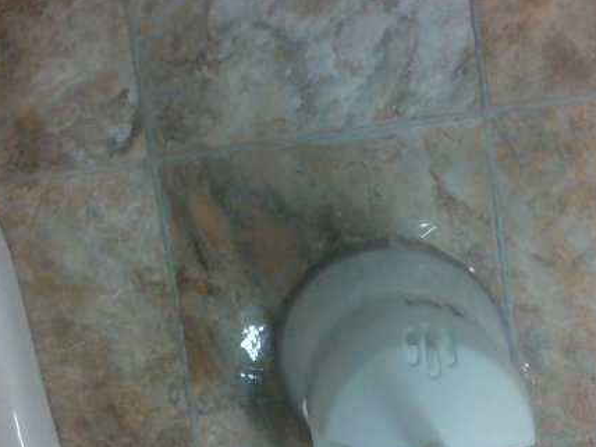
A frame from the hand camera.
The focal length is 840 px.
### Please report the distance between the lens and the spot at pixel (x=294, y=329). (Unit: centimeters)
40.2

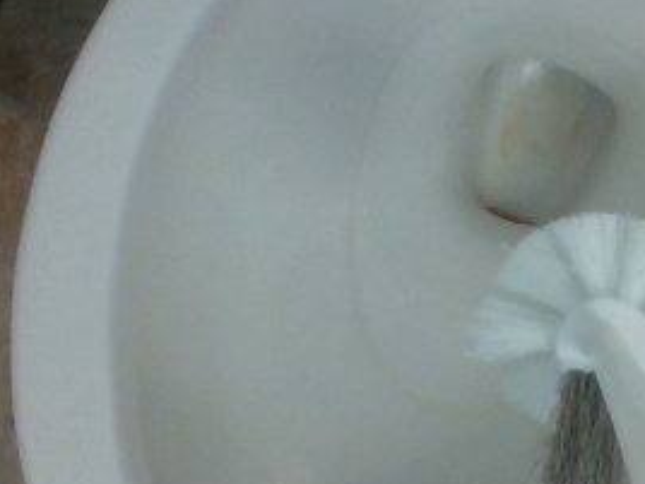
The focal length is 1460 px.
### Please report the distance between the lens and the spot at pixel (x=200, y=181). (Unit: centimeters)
62.8

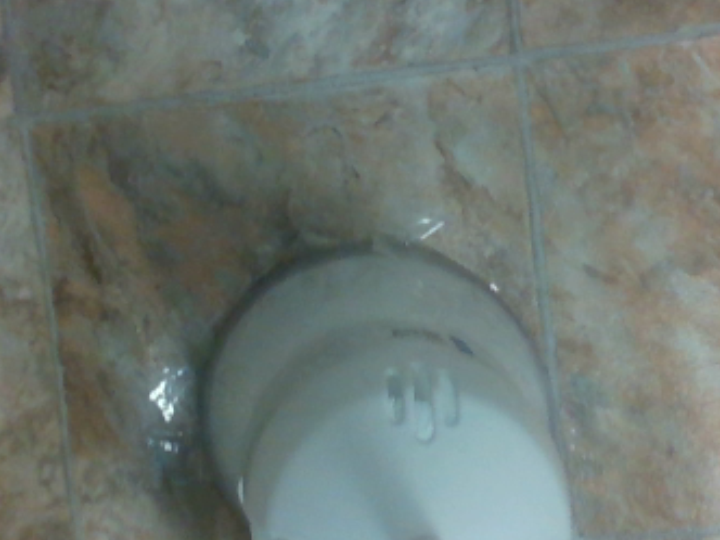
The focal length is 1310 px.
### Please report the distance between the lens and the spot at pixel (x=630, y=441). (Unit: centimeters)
46.2

